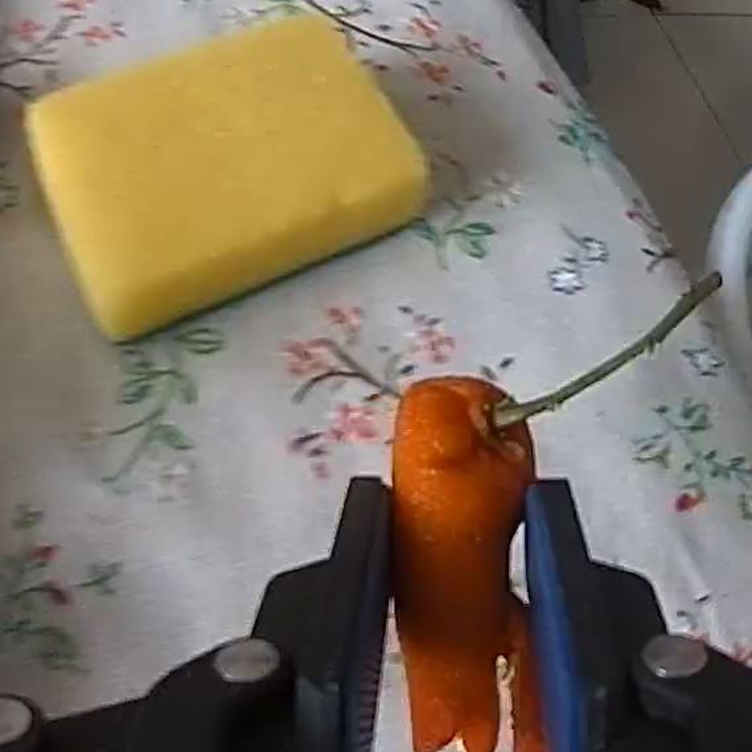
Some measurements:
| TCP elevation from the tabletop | 2.2 inches |
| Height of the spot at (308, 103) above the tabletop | 1.1 inches |
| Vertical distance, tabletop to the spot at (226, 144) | 1.1 inches |
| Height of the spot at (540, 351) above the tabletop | 0.0 inches |
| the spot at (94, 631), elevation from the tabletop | 0.0 inches |
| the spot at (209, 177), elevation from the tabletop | 1.1 inches |
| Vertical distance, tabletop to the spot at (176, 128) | 1.2 inches |
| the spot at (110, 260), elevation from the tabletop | 1.1 inches |
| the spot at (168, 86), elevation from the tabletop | 1.2 inches |
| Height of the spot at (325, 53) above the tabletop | 1.1 inches |
